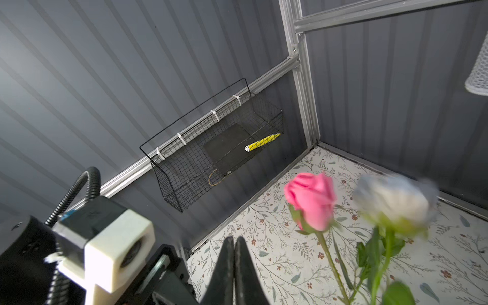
**Question:** Looking at this frame, how far are the fingertips from the pink rose (centimeters)? Digits only.
**Answer:** 10.8

